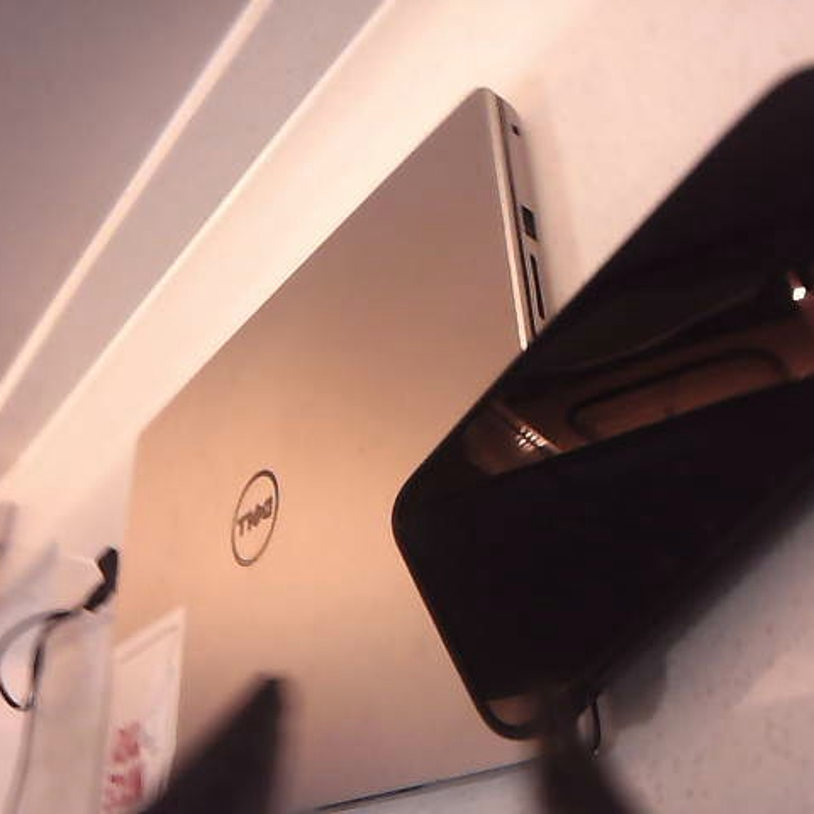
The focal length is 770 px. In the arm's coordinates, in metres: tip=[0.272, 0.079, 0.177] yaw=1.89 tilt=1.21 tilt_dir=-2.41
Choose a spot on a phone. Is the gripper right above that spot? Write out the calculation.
Phone: pixel (663, 409)
Where the gripper would land: (806, 755)
Error right in the image ≈ -0.009 m
Error up in the image ≈ 0.074 m
Image right, in the arm's axes = (cos(yaw), sin(yaw)) = (cos(1.89), sin(1.89)) = (-0.314, 0.949)
Image up, in the arm's axes = (-sin(yaw), cos(yaw)) = (-0.949, -0.314)
Move = error right · image right + error up · image up = -0.009 · (-0.314, 0.949) + 0.074 · (-0.949, -0.314) = (-0.067, -0.032) m
New position = tip + move = (0.272, 0.079) + (-0.067, -0.032) = (0.205, 0.047) m
Distance to move = √((-0.067)² + (-0.032)²) = 0.074 m
Lined up (within 0.02 m)? 0.074 ≥ 0.02, so no
